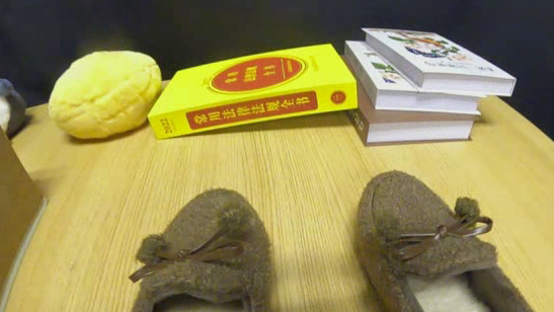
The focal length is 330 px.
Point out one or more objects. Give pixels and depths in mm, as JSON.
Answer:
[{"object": "wooden table", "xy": [311, 167], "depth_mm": 363}, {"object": "yellow bun-shaped plush", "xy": [105, 93], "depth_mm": 391}, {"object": "yellow book", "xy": [255, 88], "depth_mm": 410}]

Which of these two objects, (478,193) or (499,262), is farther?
(478,193)

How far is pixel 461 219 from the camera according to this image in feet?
0.609

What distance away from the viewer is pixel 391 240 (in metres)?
0.189

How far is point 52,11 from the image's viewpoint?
0.546m

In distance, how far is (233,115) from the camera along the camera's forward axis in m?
0.411

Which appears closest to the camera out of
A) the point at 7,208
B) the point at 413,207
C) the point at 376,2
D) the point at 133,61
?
the point at 413,207

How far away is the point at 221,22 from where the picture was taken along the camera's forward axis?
0.612 metres

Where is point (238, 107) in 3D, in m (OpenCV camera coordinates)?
(-0.047, -0.069, 0.404)

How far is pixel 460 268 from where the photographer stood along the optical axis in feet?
0.491

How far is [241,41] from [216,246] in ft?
1.841

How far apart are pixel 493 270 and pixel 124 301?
26.3 centimetres

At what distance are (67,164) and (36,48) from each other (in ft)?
1.538

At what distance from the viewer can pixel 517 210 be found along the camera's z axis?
283mm

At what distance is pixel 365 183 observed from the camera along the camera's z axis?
0.336 metres

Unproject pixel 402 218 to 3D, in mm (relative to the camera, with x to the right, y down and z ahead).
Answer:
(82, 45, 203)

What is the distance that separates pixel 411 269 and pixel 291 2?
0.600 meters

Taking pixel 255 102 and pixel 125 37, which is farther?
pixel 125 37
